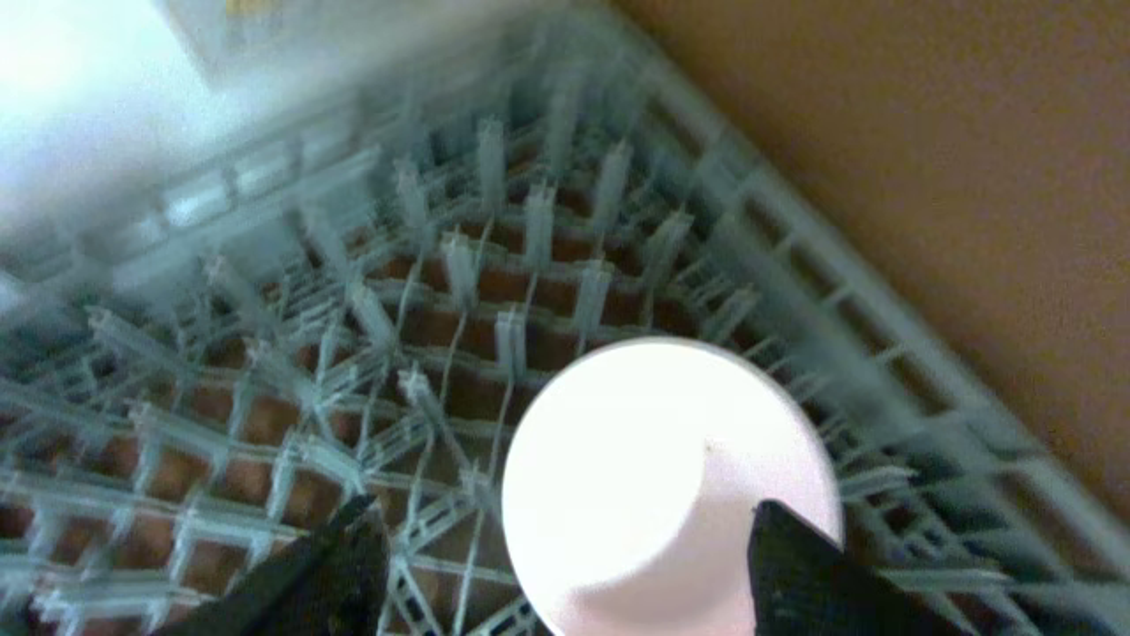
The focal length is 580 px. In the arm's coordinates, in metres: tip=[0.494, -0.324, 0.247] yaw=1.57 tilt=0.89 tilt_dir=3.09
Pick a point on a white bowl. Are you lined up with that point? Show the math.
White bowl: at (664, 439)
Spot straight below the gripper: (531, 577)
Offset right in the image ≈ 0.056 m
Offset up in the image ≈ 0.054 m
Image right, in the arm's axes = (cos(yaw), sin(yaw)) = (cos(1.57), sin(1.57)) = (0.001, 1.000)
Image up, in the arm's axes = (-sin(yaw), cos(yaw)) = (-1.000, 0.001)
Move = offset right × image right + offset up × image up = 0.056 × (0.001, 1.000) + 0.054 × (-1.000, 0.001) = (-0.054, 0.056) m
New position = tip + move = (0.494, -0.324) + (-0.054, 0.056) = (0.440, -0.268) m
Length of the move = √((-0.054)² + 0.056²) = 0.078 m
Lined up (within 0.02 m)? 0.078 ≥ 0.02, so no
